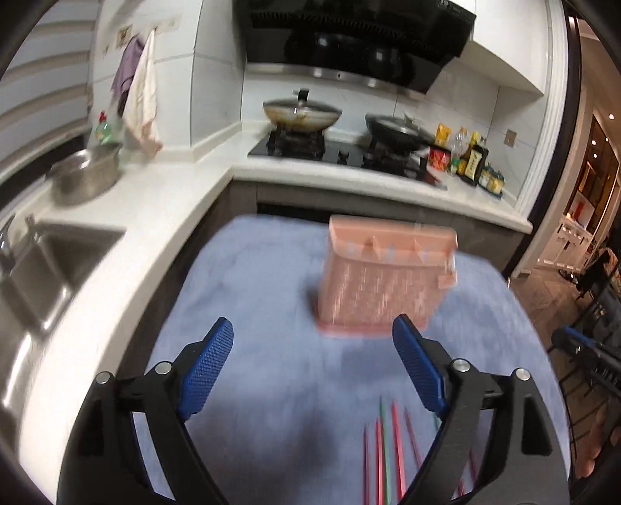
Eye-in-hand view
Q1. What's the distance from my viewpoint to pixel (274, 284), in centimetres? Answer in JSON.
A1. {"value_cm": 38.2}

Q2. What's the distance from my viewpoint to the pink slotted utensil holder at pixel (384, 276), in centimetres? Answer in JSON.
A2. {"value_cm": 25.7}

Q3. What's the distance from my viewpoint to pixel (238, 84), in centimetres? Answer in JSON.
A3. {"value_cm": 88.4}

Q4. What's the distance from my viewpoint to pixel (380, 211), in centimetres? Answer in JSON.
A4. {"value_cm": 76.8}

